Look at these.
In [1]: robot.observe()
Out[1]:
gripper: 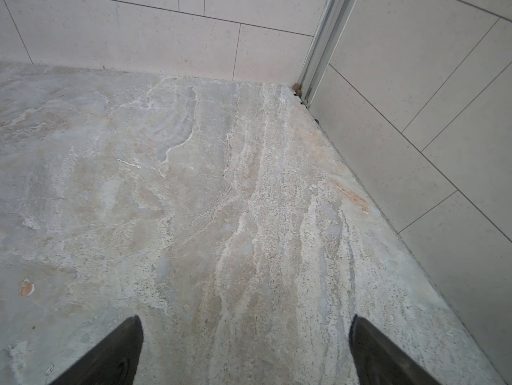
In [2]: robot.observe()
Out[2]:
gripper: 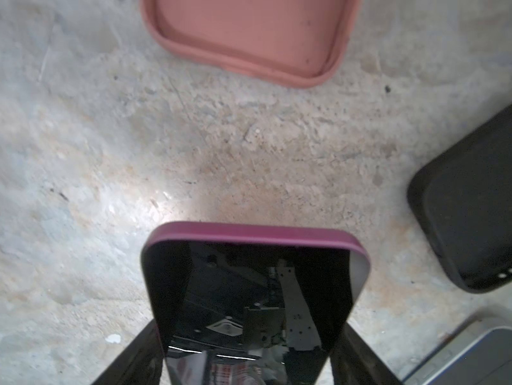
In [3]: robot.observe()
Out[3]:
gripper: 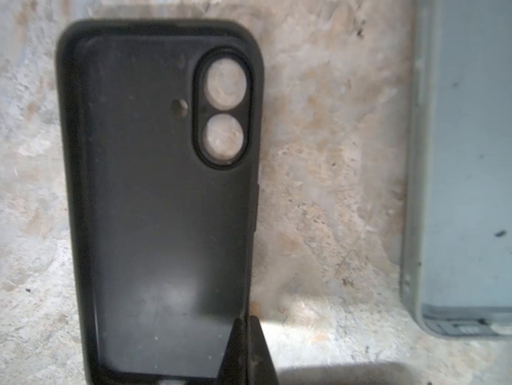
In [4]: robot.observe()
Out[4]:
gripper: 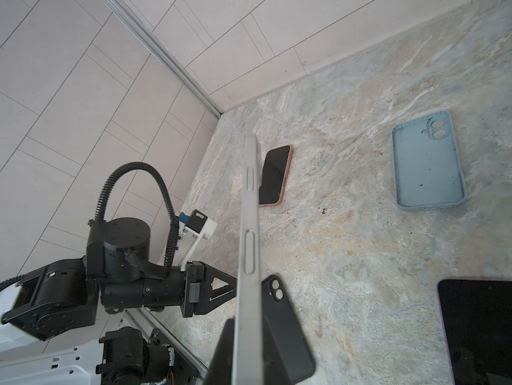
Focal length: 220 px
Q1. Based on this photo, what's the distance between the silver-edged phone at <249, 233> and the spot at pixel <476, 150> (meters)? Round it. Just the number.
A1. 0.38

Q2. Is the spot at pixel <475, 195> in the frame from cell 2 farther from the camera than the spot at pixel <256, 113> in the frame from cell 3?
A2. Yes.

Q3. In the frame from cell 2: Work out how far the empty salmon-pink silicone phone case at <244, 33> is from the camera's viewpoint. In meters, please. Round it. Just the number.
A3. 0.09

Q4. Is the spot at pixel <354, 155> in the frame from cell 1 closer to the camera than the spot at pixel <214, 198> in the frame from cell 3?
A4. No.

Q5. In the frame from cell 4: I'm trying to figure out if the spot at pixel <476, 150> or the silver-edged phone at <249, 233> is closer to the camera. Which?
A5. silver-edged phone at <249, 233>

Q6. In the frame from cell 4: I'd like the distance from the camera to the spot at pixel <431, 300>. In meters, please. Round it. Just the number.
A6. 0.27

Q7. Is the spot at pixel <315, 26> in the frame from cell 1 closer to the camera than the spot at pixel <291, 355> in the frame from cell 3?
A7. No.

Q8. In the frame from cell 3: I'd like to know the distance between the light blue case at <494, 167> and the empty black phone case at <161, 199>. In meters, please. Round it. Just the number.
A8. 0.13

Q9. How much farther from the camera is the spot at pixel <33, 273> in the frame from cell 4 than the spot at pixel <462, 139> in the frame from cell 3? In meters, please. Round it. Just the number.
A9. 0.16

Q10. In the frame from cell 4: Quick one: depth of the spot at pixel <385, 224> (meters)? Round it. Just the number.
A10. 0.33

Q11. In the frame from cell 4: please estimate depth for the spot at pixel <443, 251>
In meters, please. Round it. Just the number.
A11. 0.28

